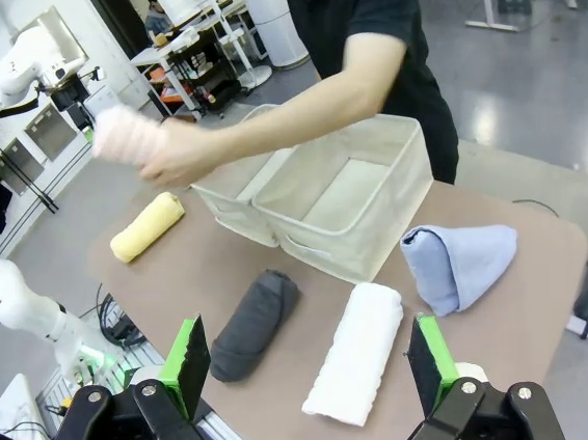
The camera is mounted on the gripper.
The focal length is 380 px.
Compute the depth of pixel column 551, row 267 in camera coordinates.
Depth: 0.514 m.

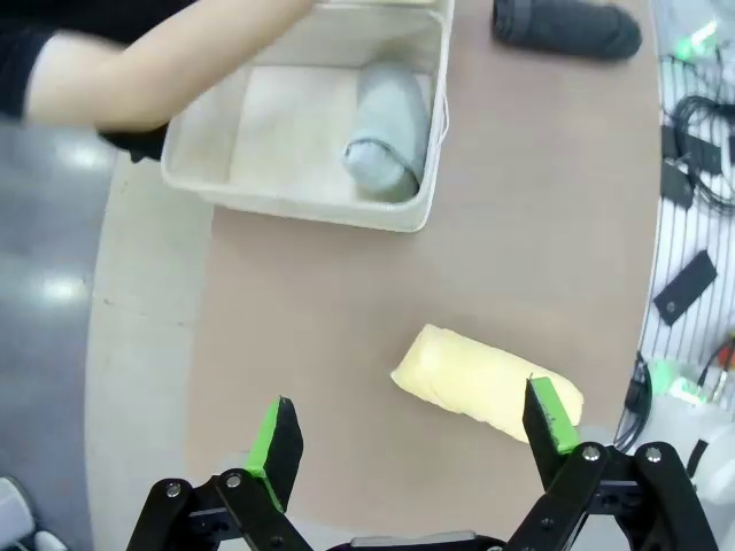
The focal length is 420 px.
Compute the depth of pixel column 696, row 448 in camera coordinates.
Depth: 0.412 m.

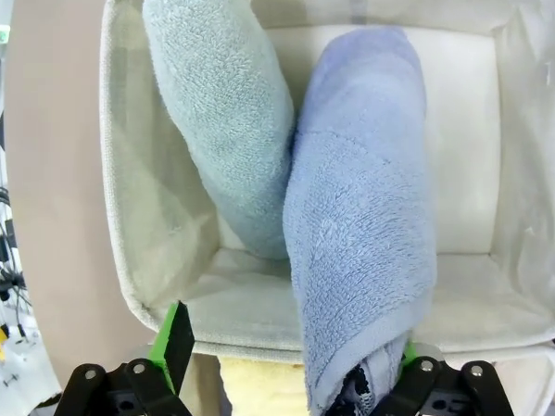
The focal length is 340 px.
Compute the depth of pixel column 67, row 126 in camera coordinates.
Depth: 0.325 m.

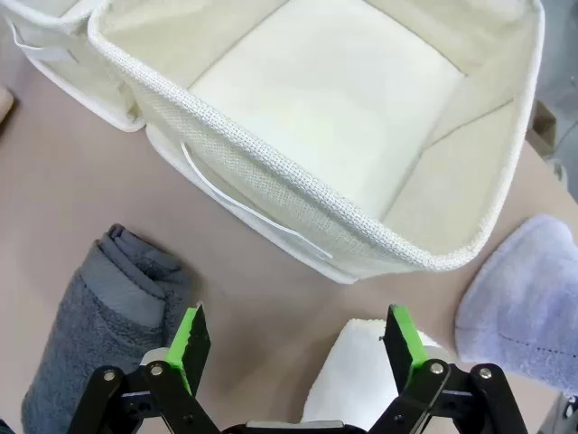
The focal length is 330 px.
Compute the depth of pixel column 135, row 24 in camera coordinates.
Depth: 0.149 m.

